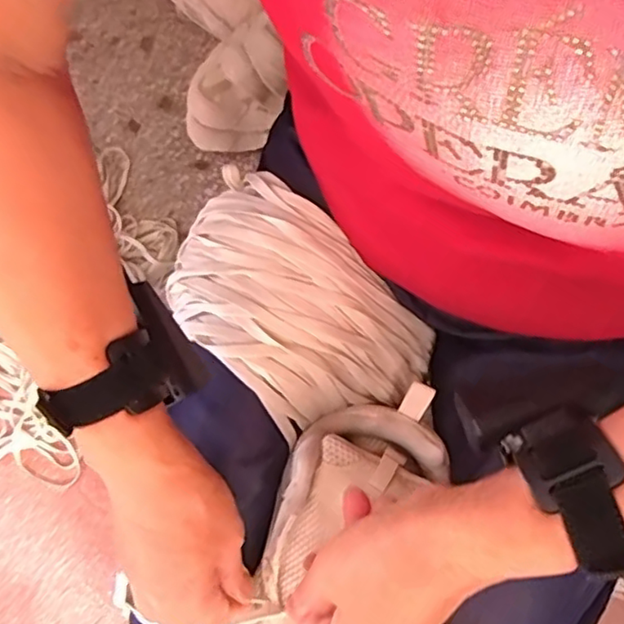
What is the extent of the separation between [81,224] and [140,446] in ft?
0.34

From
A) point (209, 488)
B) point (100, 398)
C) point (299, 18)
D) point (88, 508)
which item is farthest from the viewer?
point (88, 508)

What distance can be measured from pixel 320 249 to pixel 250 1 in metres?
0.70

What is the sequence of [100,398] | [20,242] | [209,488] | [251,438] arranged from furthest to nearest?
[251,438] > [209,488] > [100,398] > [20,242]

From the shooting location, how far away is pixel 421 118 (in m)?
0.20

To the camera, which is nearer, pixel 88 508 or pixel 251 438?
pixel 251 438

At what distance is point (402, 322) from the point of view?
16.31 inches

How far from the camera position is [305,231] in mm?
399

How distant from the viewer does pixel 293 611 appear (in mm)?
324

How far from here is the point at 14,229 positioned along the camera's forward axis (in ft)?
0.81

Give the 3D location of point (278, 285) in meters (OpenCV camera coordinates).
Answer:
(-0.021, -0.017, 0.390)

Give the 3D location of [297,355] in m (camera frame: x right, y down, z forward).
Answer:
(-0.009, 0.027, 0.385)

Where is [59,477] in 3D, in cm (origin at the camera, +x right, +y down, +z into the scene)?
(-32.5, 21.3, 79.9)

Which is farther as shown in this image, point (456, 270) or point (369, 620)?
point (456, 270)

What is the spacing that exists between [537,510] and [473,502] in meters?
0.03

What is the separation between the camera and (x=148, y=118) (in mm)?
981

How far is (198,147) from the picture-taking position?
0.91m

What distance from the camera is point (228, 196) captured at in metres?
0.44

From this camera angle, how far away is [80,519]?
78.2cm

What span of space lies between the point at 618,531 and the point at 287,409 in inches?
8.38

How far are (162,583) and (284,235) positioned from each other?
0.694ft

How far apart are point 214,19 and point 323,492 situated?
2.712 feet
